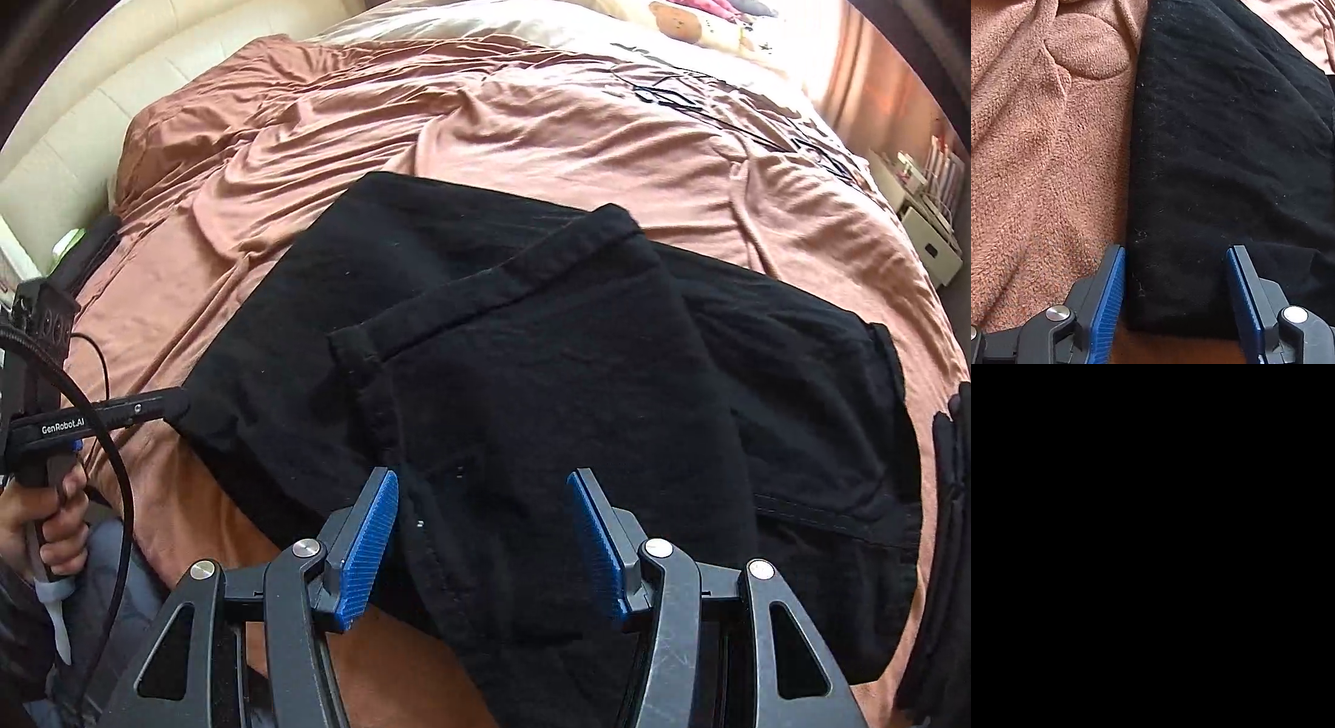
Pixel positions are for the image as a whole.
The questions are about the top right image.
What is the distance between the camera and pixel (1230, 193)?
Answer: 15.3 cm
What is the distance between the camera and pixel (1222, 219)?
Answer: 14.5 cm
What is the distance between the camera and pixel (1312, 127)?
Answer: 21.7 cm
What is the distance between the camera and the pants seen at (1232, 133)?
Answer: 17.2 cm
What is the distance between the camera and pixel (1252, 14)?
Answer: 25.4 cm
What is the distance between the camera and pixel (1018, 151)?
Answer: 12.2 cm
